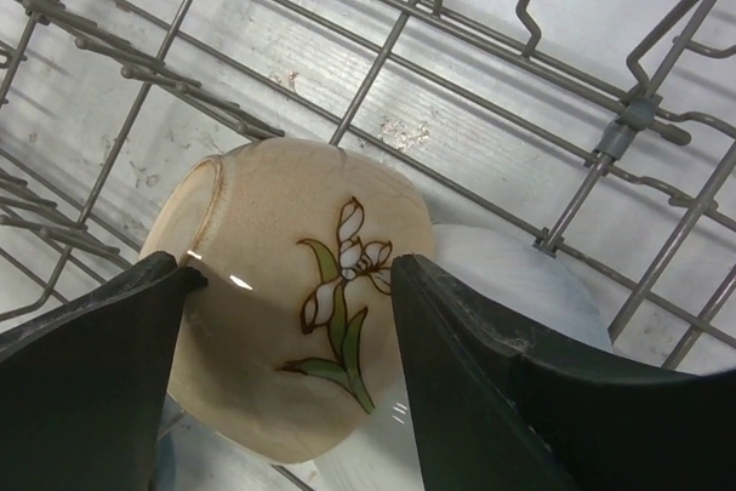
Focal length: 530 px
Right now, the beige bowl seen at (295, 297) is 0.011 m from the gripper tips.
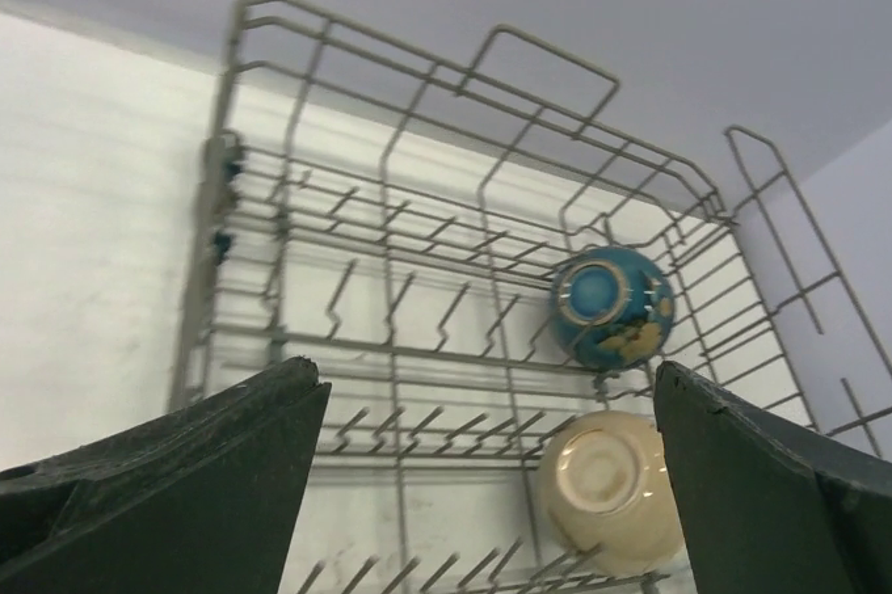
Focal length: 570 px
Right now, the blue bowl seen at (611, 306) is 0.354 m from the gripper tips.
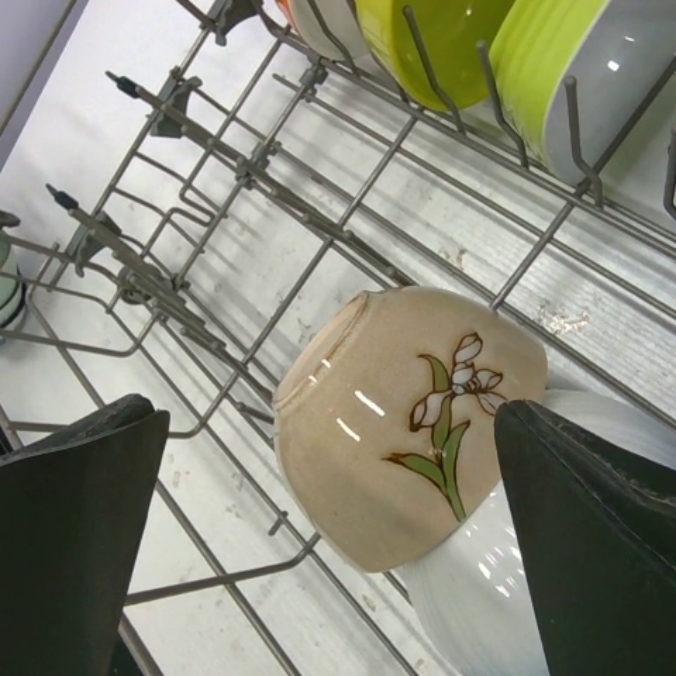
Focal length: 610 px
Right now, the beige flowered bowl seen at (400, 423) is 0.053 m from the gripper tips.
